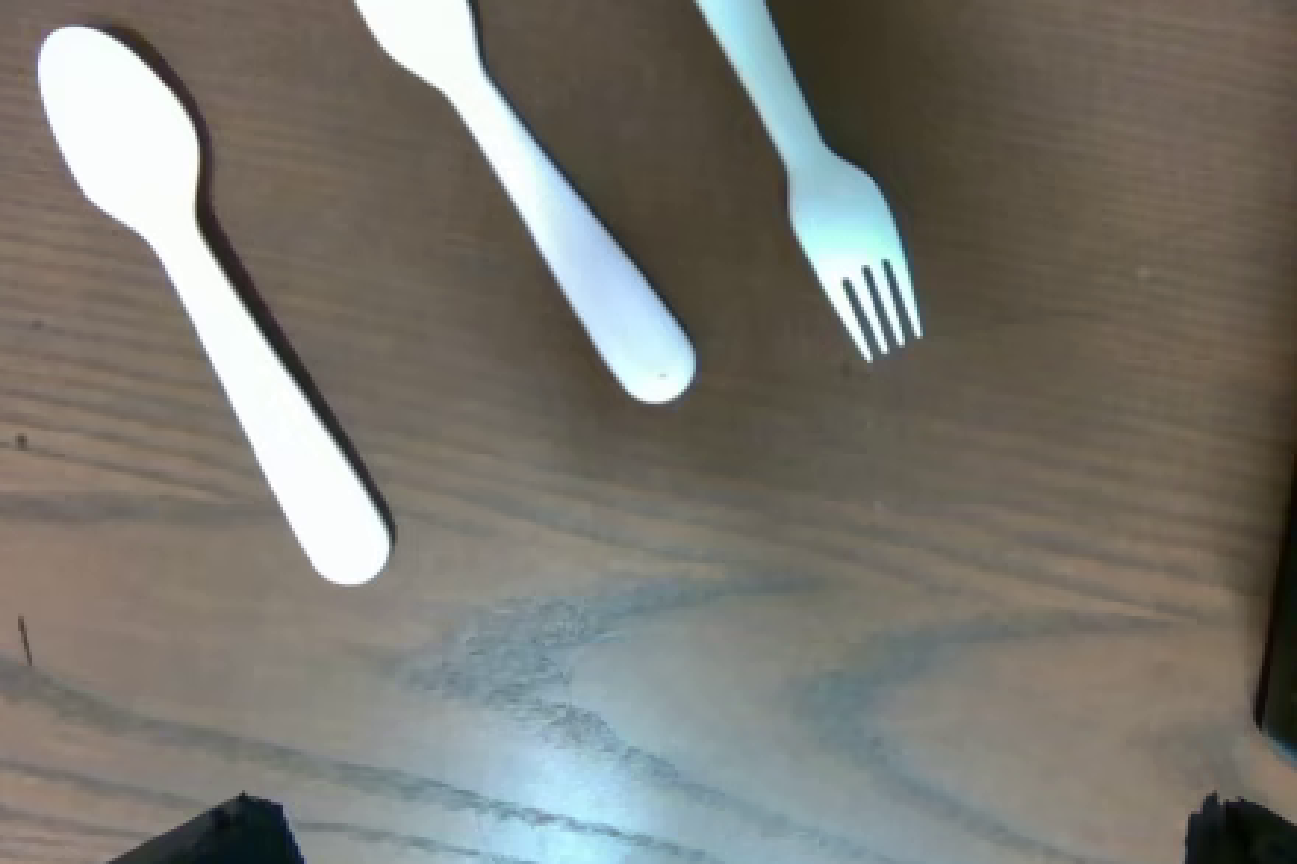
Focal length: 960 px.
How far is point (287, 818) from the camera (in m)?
0.263
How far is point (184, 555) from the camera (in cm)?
26.2
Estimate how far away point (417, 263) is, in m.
0.263
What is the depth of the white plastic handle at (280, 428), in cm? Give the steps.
Real span ≈ 10.9 cm
Edge pixels: (162, 232), (370, 578)
Span in pixels = √((370 − 162)² + (578 − 232)²) = 404 px
Depth = focal length × real span / span in pixels = 960 × 10.9 / 404 = 25.9 cm
